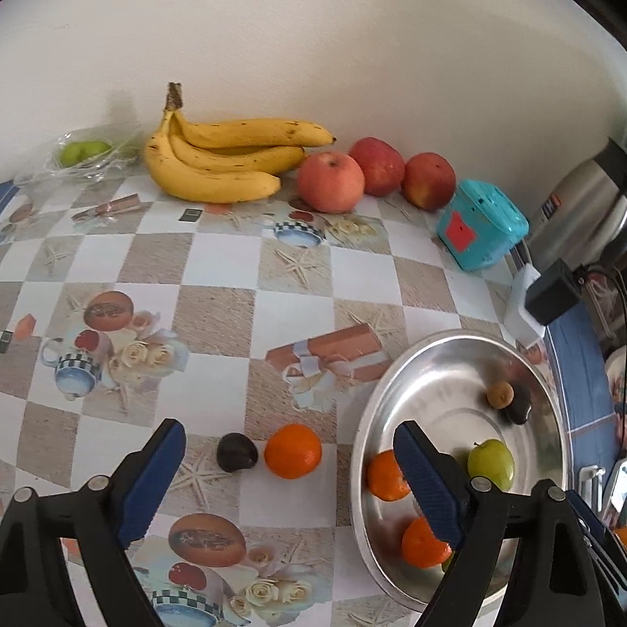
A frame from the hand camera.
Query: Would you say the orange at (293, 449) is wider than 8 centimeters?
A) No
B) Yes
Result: A
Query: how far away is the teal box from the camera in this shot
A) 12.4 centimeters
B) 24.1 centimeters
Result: B
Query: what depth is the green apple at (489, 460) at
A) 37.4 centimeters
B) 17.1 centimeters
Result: B
